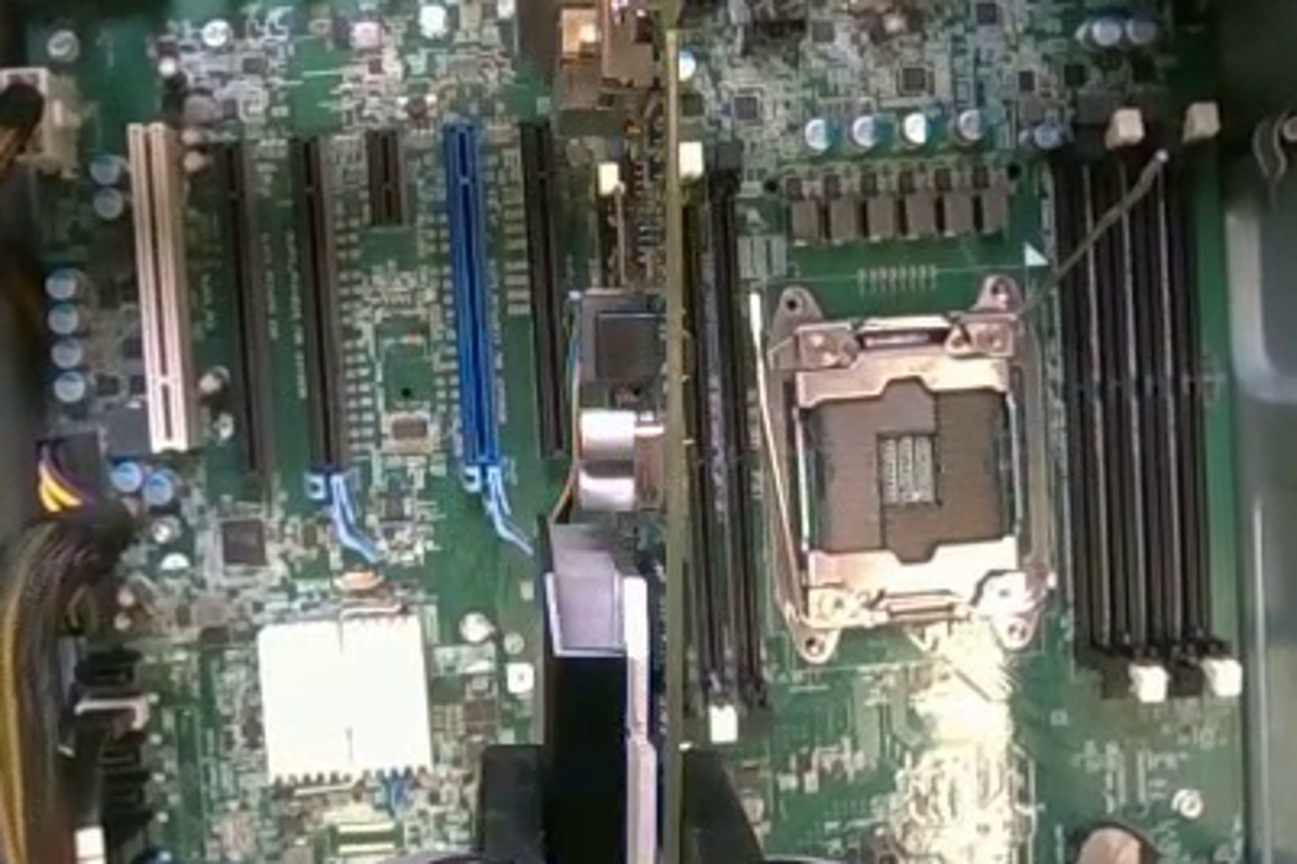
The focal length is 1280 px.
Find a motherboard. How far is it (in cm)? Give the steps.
Pixel: (312, 373)
Endpoints: (45, 435), (1225, 394)
Size in pixels = sqrt((1225 - 45)**2 + (435 - 394)**2) = 1181 px
True size ~ 32.0 cm
Distance = focal length * true size / size in pixels = 1280 * 32.0 / 1181 = 34.7 cm
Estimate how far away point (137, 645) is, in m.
0.348
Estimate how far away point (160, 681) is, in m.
0.349
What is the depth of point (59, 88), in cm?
33.3
